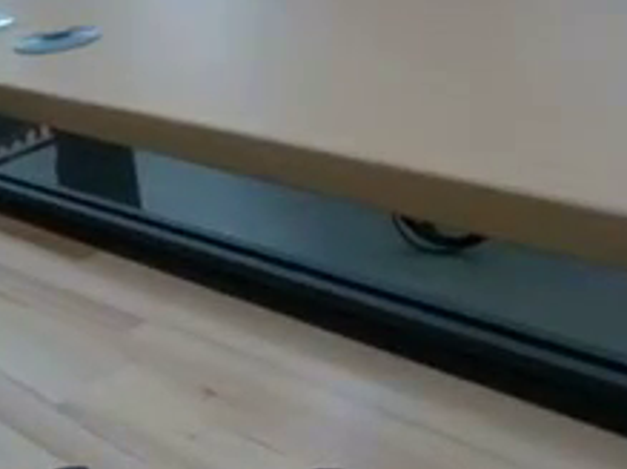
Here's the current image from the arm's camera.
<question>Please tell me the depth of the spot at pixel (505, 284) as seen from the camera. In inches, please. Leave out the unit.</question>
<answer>18.0</answer>
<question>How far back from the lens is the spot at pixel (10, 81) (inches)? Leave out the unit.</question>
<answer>26.7</answer>
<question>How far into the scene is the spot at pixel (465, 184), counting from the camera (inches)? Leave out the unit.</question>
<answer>17.9</answer>
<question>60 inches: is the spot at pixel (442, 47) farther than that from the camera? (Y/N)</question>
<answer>N</answer>
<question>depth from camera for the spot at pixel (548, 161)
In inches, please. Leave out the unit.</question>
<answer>18.4</answer>
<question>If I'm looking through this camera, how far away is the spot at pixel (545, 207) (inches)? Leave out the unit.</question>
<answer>17.1</answer>
